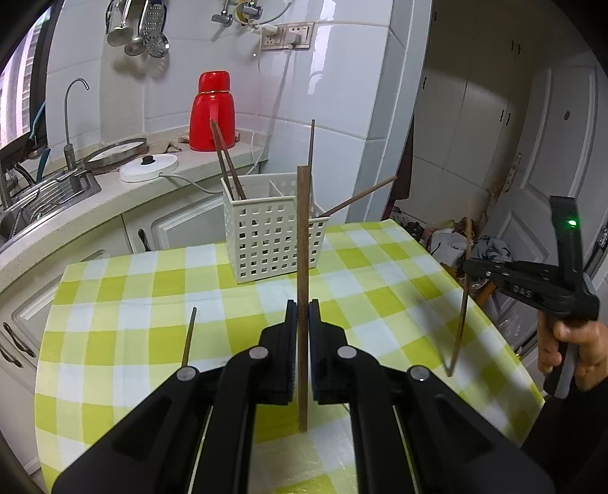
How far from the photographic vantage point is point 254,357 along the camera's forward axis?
0.08 m

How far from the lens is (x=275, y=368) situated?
75mm

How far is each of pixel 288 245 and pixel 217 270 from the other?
129 mm

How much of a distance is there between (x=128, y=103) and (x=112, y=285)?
2.218 ft

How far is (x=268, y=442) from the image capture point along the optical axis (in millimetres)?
182

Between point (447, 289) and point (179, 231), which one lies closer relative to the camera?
point (447, 289)

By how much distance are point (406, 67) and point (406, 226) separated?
60.71 inches

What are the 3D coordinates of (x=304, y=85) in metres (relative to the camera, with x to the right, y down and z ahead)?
(0.005, -0.429, 0.501)

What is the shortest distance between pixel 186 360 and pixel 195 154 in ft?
1.75

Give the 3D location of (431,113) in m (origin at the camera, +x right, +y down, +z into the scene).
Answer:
(1.167, -1.245, 1.631)

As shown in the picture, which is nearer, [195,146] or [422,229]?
[195,146]

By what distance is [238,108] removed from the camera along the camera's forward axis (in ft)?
2.14

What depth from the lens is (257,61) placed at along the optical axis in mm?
527

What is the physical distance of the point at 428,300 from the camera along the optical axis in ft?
1.26

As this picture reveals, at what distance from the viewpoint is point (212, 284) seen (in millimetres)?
346

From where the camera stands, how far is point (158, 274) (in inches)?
13.36

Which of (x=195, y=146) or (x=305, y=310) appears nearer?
(x=305, y=310)

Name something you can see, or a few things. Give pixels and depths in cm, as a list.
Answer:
- pot lid (149, 167): 41.4 cm
- red thermos (211, 110): 48.9 cm
- brown wooden chopstick (303, 243): 12.0 cm
- white perforated utensil basket (265, 239): 31.9 cm
